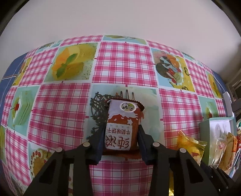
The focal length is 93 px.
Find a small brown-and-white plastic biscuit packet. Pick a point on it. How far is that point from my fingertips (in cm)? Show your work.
Where the fingertips would meet: at (119, 127), depth ~ 13.1 cm
Small brown-and-white plastic biscuit packet: at (122, 125), depth ~ 10.6 cm
Forward = object depth - fingertip depth = 10.6 - 13.1 = -2.5 cm
Right of the fingertips ~ 0.3 cm
Down from the fingertips ~ -0.9 cm
Distance = sqrt(forward**2 + right**2 + down**2) = sqrt((-2.5)**2 + 0.3**2 + (-0.9)**2) = 2.7 cm
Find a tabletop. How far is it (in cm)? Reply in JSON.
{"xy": [125, 63], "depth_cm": 17.7}
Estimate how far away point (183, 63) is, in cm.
20.5
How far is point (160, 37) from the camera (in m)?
0.208
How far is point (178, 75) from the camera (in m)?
0.186
